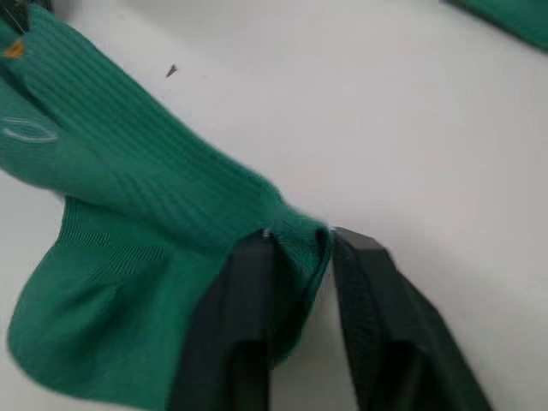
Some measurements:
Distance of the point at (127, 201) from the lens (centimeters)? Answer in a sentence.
The depth at the point at (127, 201) is 10.4 centimeters.

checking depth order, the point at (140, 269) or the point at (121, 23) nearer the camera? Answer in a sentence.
In this photo, of the point at (140, 269) and the point at (121, 23), the one closer to the camera is the point at (140, 269).

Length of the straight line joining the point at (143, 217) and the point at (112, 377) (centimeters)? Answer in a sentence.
A straight line from the point at (143, 217) to the point at (112, 377) would be 4.6 centimeters long.

